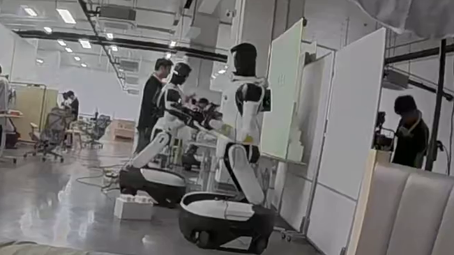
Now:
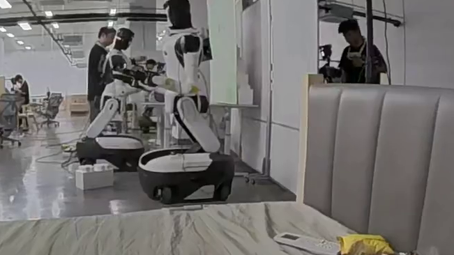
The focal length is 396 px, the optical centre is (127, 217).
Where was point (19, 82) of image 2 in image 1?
[70, 98]
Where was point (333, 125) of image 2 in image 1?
[394, 207]
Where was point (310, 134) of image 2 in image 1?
[369, 212]
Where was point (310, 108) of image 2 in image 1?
[373, 185]
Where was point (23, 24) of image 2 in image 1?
[83, 41]
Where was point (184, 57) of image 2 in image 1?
[244, 105]
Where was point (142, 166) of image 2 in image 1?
[184, 206]
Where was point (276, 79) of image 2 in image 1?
[328, 139]
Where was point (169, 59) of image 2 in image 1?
[227, 104]
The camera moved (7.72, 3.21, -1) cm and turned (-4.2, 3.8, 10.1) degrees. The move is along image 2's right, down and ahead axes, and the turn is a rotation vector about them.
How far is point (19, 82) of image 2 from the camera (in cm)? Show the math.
In image 1: (70, 98)
Lens distortion: too large to triangulate
Depth ≈ 650.5 cm
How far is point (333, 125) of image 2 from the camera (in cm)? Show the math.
In image 1: (394, 207)
Lens distortion: too large to triangulate
Depth ≈ 92.0 cm
